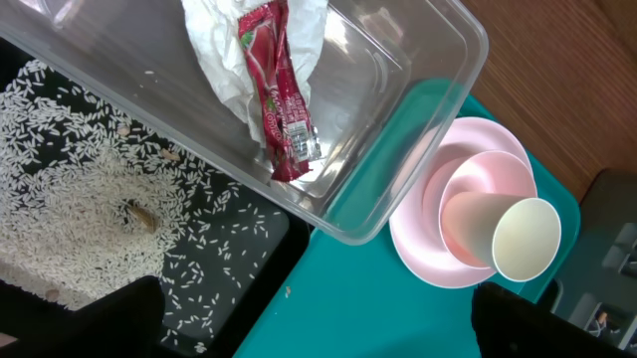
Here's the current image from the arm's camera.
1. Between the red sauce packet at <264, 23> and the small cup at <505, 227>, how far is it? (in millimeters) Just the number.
269
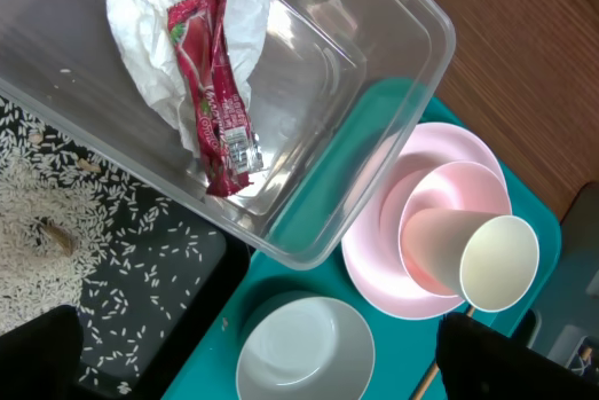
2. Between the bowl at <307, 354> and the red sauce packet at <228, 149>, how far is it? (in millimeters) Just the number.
208
